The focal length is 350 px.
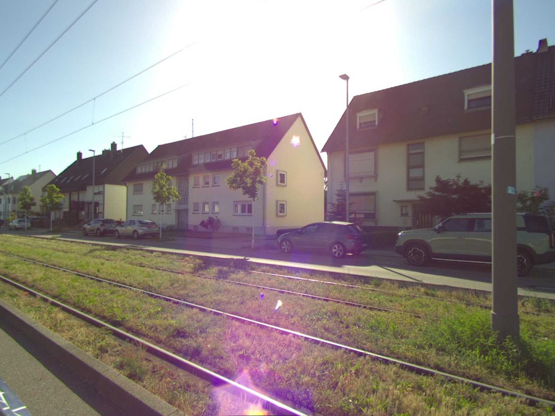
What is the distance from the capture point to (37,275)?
873 cm

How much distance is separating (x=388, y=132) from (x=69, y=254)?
1973 centimetres

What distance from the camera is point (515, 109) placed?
3.83 m

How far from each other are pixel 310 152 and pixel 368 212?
1343cm

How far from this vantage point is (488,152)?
19490mm

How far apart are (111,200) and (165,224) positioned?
15.4 metres

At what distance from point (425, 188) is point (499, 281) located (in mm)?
12650

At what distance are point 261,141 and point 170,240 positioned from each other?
13167 mm

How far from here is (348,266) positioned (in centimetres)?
1210

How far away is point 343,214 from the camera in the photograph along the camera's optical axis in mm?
21425

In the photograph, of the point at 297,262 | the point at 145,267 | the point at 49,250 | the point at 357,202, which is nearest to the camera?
the point at 145,267

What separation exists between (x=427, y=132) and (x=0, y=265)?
21532 mm

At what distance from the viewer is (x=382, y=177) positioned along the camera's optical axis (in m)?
23.1

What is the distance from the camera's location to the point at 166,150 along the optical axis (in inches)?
1794

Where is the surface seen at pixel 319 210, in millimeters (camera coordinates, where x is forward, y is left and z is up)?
(36467, -4429, -219)

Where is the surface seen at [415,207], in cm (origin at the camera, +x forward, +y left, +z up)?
(2170, -850, 4)

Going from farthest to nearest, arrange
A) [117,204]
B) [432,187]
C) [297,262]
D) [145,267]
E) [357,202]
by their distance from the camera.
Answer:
[117,204] → [357,202] → [432,187] → [297,262] → [145,267]

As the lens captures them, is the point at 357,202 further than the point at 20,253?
Yes

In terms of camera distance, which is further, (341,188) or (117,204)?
(117,204)

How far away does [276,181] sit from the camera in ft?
101

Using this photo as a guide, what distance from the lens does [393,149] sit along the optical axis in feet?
74.5

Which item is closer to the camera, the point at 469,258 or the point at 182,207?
the point at 469,258

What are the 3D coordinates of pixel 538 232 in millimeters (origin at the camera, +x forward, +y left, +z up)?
(9945, -7294, -655)
